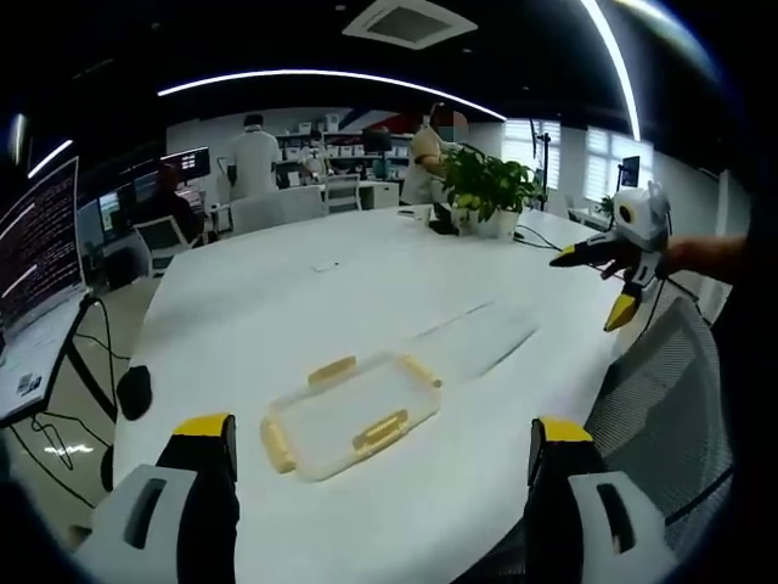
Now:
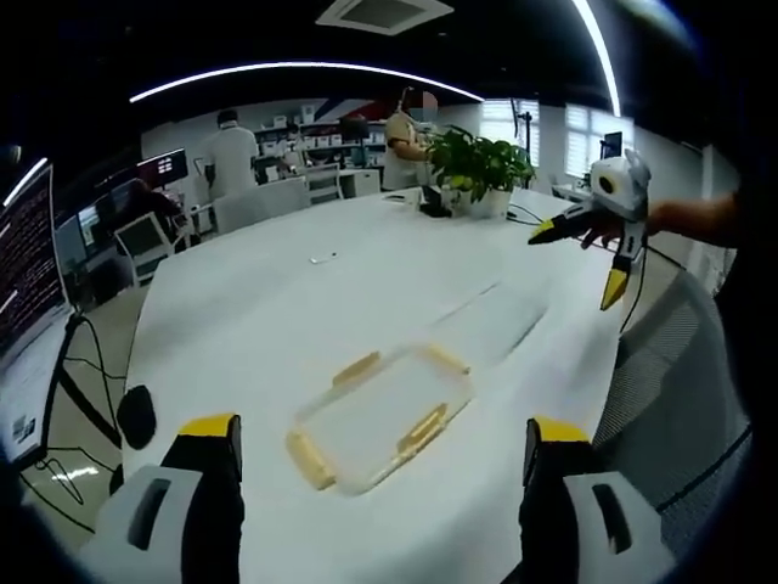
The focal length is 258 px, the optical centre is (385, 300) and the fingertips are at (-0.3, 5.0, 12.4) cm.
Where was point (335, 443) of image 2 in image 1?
[302, 433]
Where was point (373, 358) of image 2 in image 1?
[349, 362]
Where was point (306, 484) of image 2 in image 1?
[270, 467]
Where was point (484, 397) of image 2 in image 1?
[451, 410]
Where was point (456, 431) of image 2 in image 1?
[416, 438]
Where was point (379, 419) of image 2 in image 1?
[346, 418]
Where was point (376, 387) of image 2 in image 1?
[349, 390]
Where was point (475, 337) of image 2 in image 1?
[456, 353]
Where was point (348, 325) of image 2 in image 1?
[336, 330]
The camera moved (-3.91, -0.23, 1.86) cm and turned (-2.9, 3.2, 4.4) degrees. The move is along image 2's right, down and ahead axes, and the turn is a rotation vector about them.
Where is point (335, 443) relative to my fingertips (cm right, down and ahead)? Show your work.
Match in image 1: (302, 433)
Lens distortion: too large to triangulate
Depth ≈ 21.1 cm
Right of the camera ≈ -4.7 cm
Down from the camera ≈ 13.2 cm
From the fingertips = (right, down, depth) - fingertips = (-4.7, 13.2, 21.1) - (-0.3, 5.0, 12.4) = (-4.4, 8.2, 8.7) cm
Would the fingertips close on that exact spot? no
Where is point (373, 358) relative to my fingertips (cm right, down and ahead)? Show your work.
Match in image 1: (349, 362)
Lens distortion: small
Corrected for the turn = (349, 362) rotated by (2.9, -3.2, -4.4) degrees = (339, 352)
Shift in x = 339 - 373 = -34 px
Pixels from centre = 339 - 385 = -46 px
Depth = (focal length * move right - pixels from centre * move ahead) / shift = (258 * (-3.91) - (-46) * 1.86) / (-34) = (-1008.78 - (-85.56)) / (-34) = -923.22 / (-34) = 27.2 cm
Right of the camera = (x - centre x) * depth / focal length = (373 - 385) * 27.2 / 258 = -1.3 cm
Down from the camera = (y - centre y) * depth / focal length = (358 - 300) * 27.2 / 258 = 6.1 cm
From the fingertips = (right, down, depth) - fingertips = (-1.3, 6.1, 27.2) - (-0.3, 5.0, 12.4) = (-1.0, 1.1, 14.8) cm
Would the fingertips close on that exact spot? no
